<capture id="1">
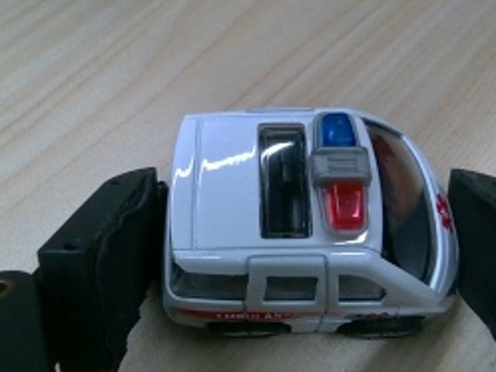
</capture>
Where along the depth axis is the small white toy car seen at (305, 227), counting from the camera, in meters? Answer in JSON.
{"value_m": 0.075}

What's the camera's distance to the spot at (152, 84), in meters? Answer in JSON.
{"value_m": 0.129}

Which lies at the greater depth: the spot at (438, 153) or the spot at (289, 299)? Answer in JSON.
{"value": "spot at (438, 153)"}

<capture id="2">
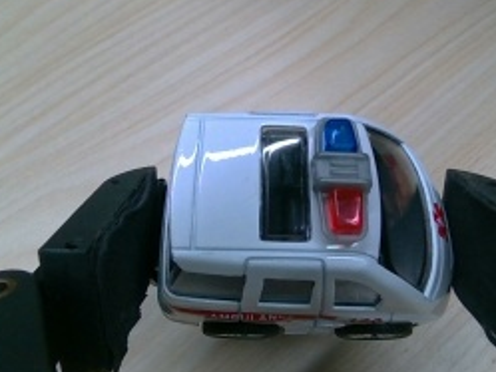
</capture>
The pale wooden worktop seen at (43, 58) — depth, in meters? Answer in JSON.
{"value_m": 0.188}

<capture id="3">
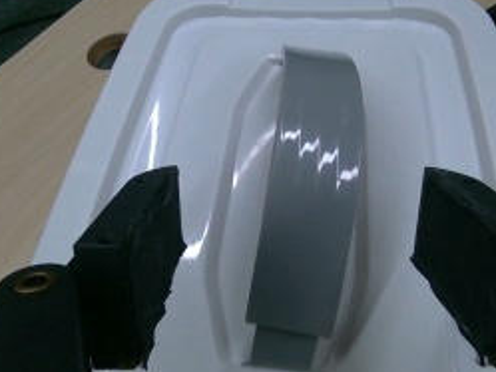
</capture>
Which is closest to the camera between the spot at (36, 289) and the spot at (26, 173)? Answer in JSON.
{"value": "spot at (36, 289)"}

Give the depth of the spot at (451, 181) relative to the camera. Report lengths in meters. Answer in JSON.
{"value_m": 0.091}

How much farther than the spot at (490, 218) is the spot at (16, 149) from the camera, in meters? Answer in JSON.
{"value_m": 0.278}

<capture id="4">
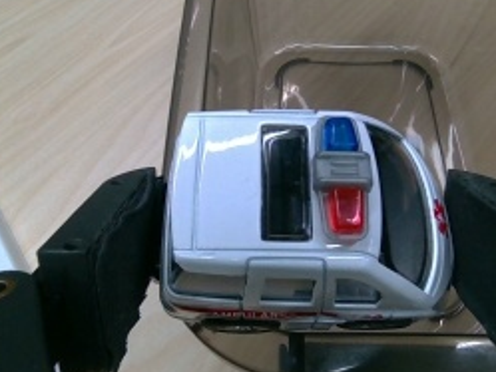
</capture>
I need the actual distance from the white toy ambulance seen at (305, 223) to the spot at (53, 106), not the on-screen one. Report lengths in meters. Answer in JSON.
{"value_m": 0.270}

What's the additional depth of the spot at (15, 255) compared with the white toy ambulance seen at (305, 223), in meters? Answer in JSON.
{"value_m": 0.172}

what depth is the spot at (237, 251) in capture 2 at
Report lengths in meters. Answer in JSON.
{"value_m": 0.072}

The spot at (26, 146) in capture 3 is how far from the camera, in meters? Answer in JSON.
{"value_m": 0.354}

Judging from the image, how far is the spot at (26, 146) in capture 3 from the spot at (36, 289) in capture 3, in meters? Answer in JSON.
{"value_m": 0.325}

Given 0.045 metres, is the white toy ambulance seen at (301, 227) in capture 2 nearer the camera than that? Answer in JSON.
{"value": false}

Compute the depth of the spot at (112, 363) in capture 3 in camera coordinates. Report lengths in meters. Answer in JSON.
{"value_m": 0.079}

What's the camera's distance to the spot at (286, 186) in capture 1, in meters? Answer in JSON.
{"value_m": 0.079}

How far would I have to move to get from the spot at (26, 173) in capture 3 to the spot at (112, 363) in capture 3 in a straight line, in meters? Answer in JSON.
{"value_m": 0.302}

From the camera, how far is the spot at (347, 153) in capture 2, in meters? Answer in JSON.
{"value_m": 0.076}

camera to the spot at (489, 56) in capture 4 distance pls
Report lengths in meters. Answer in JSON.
{"value_m": 0.293}

